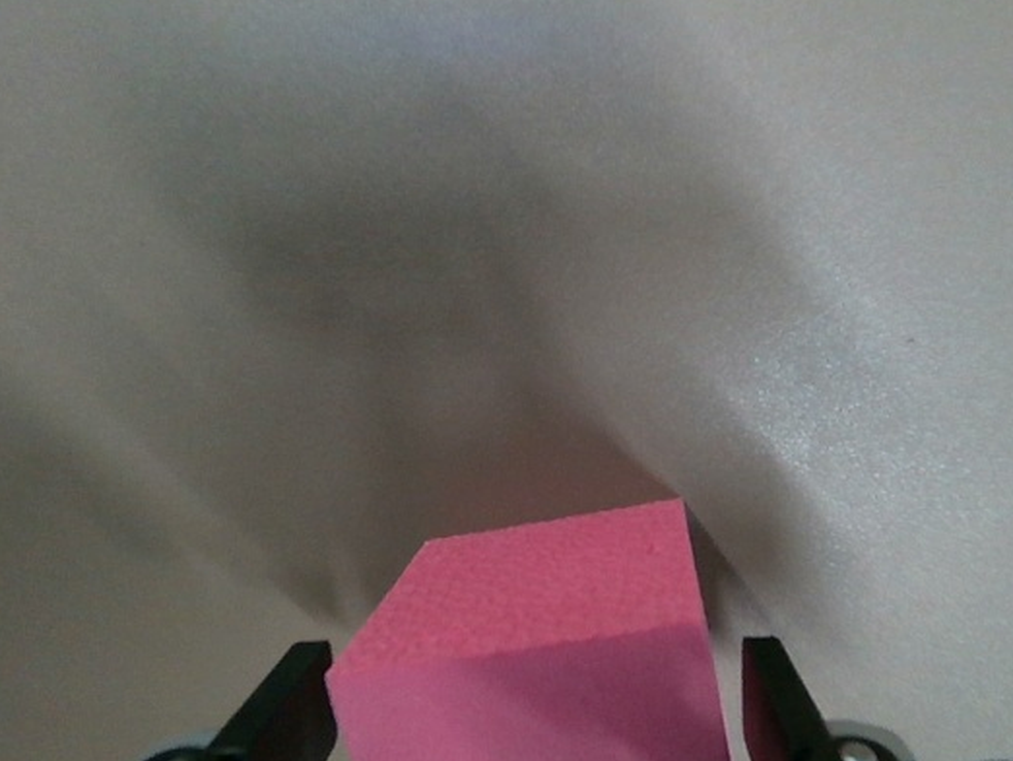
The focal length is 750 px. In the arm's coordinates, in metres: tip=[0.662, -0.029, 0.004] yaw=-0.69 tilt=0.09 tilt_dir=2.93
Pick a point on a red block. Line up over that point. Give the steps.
Red block: at (536, 688)
Where the gripper would land: (539, 653)
Offset right in the picture ≈ 0.007 m
Offset up in the picture ≈ 0.024 m, ignoring height (the point only appears below the landing spot because of the viewpoint)
Picture right, in the arm's axes = (cos(yaw), sin(yaw)) = (cos(-0.69), sin(-0.69)) = (0.771, -0.637)
Picture up, in the arm's axes = (-sin(yaw), cos(yaw)) = (0.637, 0.771)
Move = offset right × picture right + offset up × picture up = 0.007 × (0.771, -0.637) + 0.024 × (0.637, 0.771) = (0.021, 0.014) m
New position = tip + move = (0.662, -0.029) + (0.021, 0.014) = (0.683, -0.015) m
Distance to move = √(0.021² + 0.014²) = 0.025 m
Lined up before the move (within 0.02 m)? 0.025 ≥ 0.02, so no
